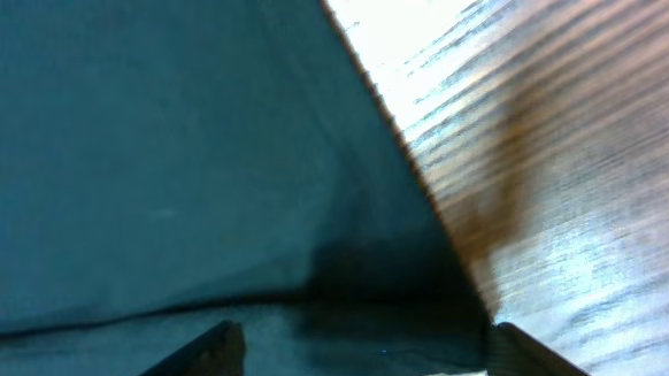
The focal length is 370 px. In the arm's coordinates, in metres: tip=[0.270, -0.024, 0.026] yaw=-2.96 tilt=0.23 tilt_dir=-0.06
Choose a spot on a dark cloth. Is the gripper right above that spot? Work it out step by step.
Dark cloth: at (210, 189)
Going straight down, the gripper lands at: (387, 271)
Offset right in the picture ≈ -0.064 m
Offset up in the picture ≈ 0.024 m
Picture right, in the arm's axes = (cos(yaw), sin(yaw)) = (cos(-2.96), sin(-2.96)) = (-0.984, -0.181)
Picture up, in the arm's axes = (-sin(yaw), cos(yaw)) = (0.181, -0.984)
Move = offset right × picture right + offset up × picture up = -0.064 × (-0.984, -0.181) + 0.024 × (0.181, -0.984) = (0.067, -0.012) m
Target = tip + move = (0.270, -0.024) + (0.067, -0.012) = (0.337, -0.036) m
Distance to move = √(0.067² + (-0.012)²) = 0.068 m
Lined up (within 0.02 m)? 0.068 ≥ 0.02, so no
